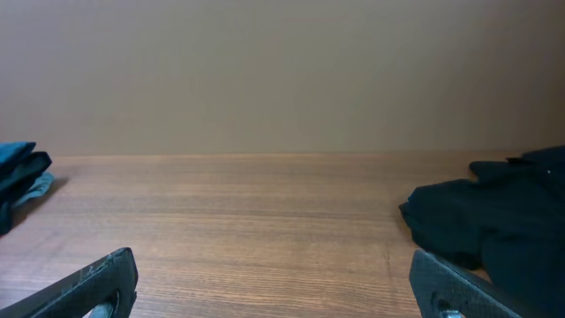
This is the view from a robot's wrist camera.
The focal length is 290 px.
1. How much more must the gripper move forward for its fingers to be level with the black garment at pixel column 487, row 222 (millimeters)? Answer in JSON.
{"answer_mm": 214}
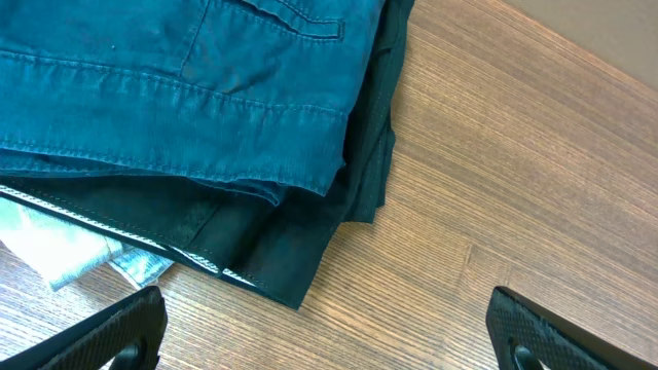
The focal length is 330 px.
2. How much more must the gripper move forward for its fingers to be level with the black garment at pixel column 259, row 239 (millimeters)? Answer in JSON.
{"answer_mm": 71}
